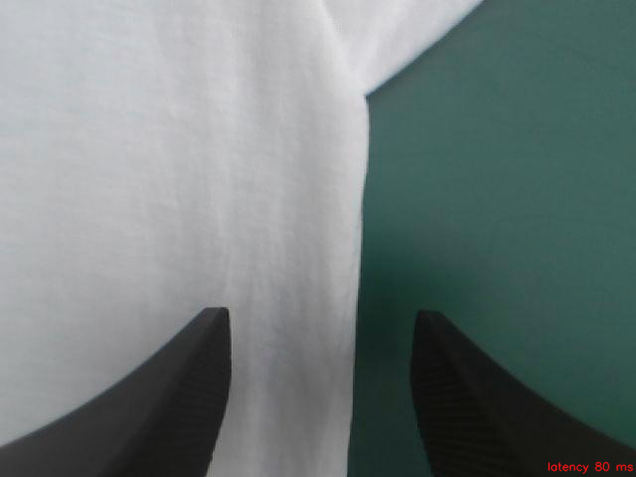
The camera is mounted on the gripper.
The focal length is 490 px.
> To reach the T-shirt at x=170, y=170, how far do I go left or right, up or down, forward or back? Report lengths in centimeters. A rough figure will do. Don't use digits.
left: four centimetres, up: four centimetres and forward: three centimetres
